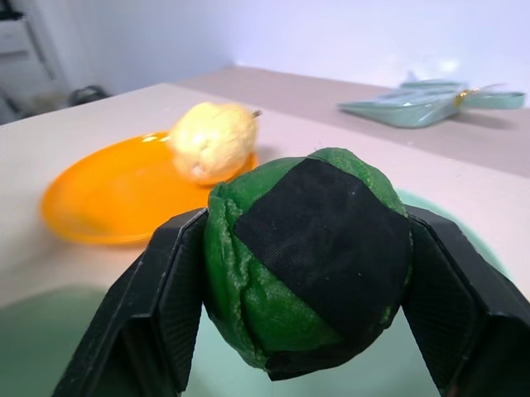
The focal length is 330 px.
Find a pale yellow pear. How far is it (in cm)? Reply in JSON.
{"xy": [212, 141], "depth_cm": 28.4}
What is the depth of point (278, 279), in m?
0.066
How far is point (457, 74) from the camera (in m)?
0.454
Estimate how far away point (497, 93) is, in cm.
38.2
